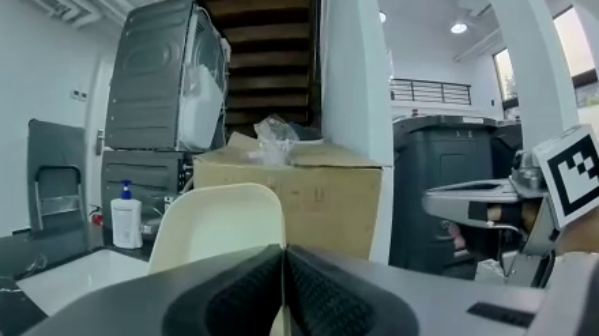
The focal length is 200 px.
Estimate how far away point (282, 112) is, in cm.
248.1
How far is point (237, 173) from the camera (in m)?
0.53
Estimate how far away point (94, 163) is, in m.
2.00
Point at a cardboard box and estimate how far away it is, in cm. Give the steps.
Position in the image: (327, 192)
Edges: (193, 171), (378, 208)
Size in the image = √((378 − 193)² + (208 − 171)²) = 189 px
Real size ≈ 51.2 cm
Depth = focal length × real size ÷ size in the image = 200 × 51.2 ÷ 189 = 54.2 cm
